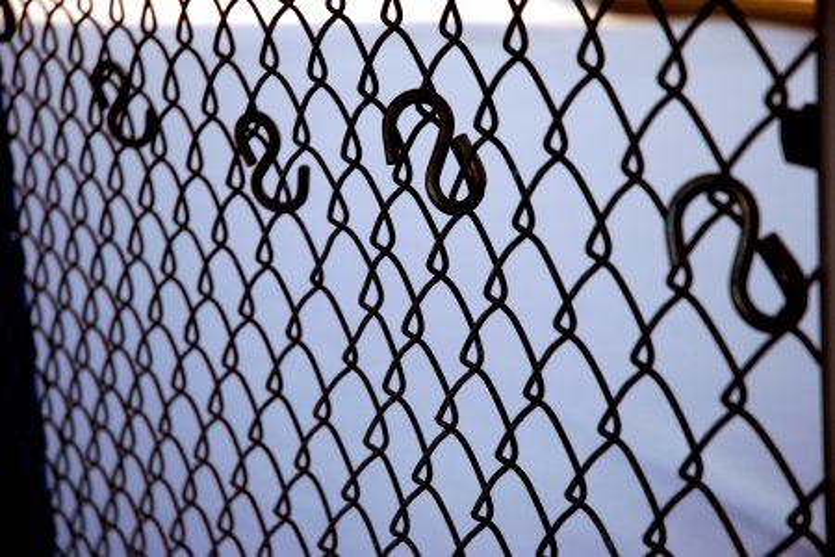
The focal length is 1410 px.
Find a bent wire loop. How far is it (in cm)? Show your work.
Pixel: (743, 253)
Opposite edges: (685, 184), (798, 320)
Span in pixels = √((798 - 685)² + (320 - 184)²) = 177 px
Physical span ≈ 6.2 cm
Distance from the camera = focal length × physical span / span in pixels = 1410 × 6.2 / 177 = 49.4 cm
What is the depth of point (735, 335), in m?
0.621
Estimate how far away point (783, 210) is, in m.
0.552
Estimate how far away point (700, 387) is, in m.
0.656
